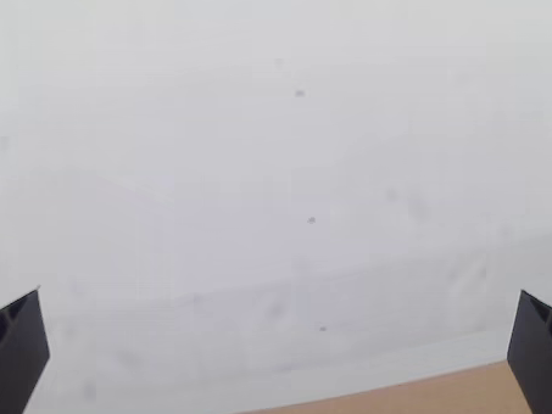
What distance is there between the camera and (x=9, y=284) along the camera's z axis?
0.731m

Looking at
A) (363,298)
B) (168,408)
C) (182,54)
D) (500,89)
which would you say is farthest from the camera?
(363,298)

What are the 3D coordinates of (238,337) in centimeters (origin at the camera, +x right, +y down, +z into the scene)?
(-4.5, 15.6, 79.5)

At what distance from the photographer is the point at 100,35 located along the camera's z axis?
65.4 cm

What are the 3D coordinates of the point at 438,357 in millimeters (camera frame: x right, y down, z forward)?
(126, 116, 499)

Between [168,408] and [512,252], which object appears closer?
[168,408]

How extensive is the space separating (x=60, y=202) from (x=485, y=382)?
1.582 ft

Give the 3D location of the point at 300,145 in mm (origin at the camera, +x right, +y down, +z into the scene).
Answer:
(26, -66, 724)

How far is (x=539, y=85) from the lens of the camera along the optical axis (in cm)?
73.3

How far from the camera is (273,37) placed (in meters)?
0.680

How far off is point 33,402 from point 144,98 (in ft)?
1.381

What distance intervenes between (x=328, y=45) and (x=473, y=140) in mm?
204

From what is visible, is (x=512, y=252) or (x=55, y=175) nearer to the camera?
(x=55, y=175)

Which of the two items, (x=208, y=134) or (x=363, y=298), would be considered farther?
(x=363, y=298)

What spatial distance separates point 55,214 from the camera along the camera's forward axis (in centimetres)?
71.1

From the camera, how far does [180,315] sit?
774 mm

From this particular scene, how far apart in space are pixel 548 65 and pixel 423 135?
0.605ft

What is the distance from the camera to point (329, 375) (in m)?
0.497

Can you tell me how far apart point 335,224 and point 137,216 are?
8.76 inches

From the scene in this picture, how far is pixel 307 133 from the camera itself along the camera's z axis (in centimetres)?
72.0

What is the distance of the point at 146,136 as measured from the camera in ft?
2.287

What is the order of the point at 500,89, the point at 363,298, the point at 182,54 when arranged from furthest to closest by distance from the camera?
the point at 363,298
the point at 500,89
the point at 182,54

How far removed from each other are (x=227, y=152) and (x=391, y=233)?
0.702 feet
